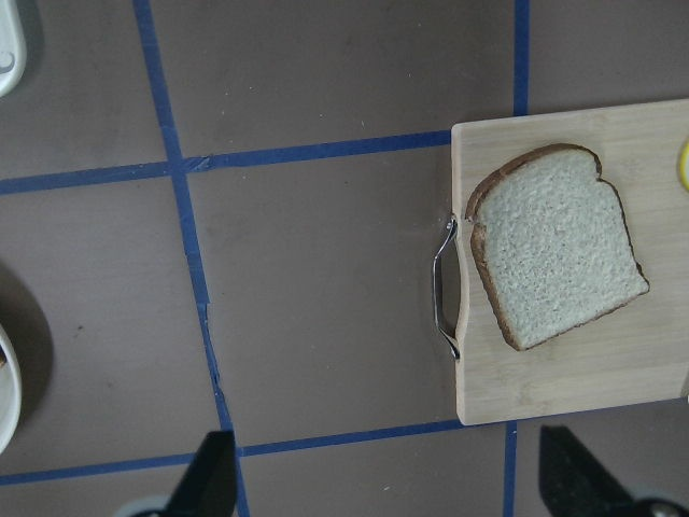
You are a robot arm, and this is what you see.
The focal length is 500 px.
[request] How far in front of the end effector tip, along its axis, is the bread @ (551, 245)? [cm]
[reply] 19.5 centimetres
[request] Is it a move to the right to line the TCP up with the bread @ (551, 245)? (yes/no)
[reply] yes
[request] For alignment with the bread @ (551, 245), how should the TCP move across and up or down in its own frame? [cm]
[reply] right 13.0 centimetres, then up 4.6 centimetres
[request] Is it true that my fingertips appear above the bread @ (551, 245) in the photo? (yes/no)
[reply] no
